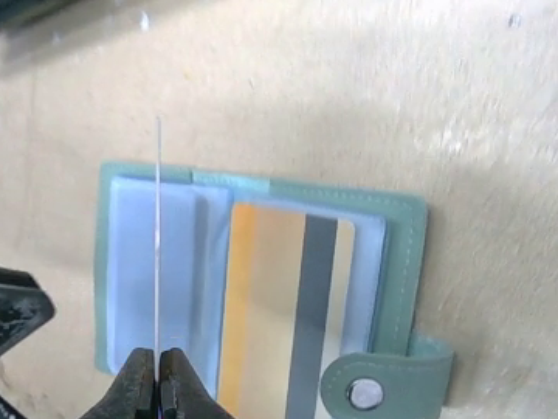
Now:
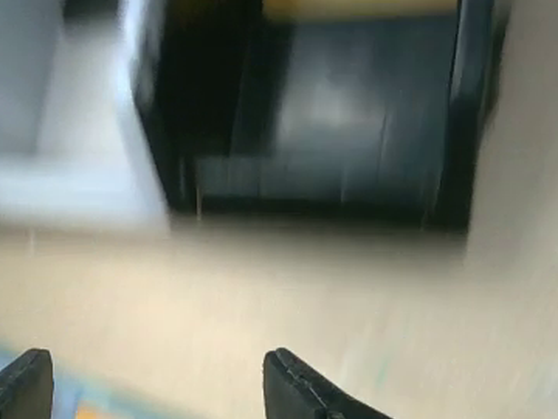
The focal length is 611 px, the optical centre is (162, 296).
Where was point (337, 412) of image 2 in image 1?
on the gripper
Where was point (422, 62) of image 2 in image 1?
out of view
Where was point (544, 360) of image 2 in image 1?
out of view
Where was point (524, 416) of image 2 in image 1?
out of view
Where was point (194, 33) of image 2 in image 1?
out of view
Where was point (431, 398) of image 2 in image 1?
out of view
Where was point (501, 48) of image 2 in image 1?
out of view
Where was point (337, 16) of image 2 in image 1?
out of view
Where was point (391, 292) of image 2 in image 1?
out of view
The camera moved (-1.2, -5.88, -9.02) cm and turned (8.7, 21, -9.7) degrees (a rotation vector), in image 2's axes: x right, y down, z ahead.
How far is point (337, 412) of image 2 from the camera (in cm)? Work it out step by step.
Match in image 1: it moves with the camera, so can't triangulate
Depth by eye ~ 10.1 cm
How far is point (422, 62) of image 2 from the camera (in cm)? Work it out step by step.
Match in image 1: out of view, so can't triangulate
Depth by eye ~ 25.4 cm
